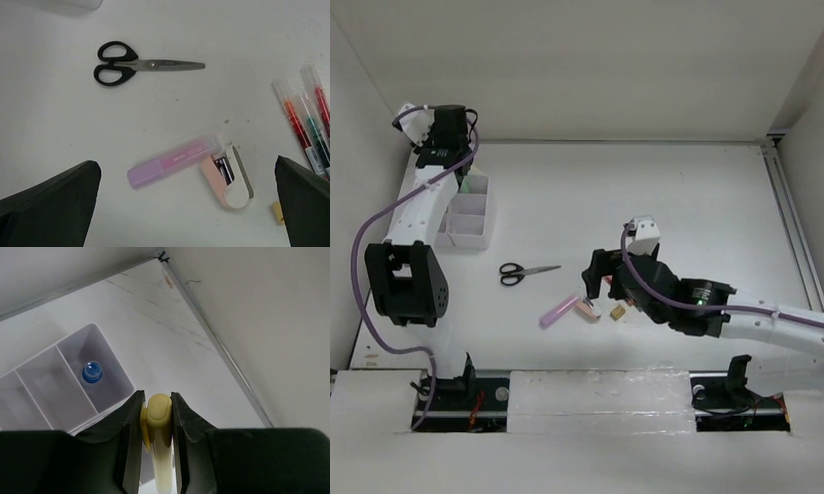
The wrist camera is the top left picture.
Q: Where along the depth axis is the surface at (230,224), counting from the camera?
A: 32 centimeters
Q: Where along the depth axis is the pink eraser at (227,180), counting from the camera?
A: 31 centimeters
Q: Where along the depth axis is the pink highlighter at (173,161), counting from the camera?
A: 36 centimeters
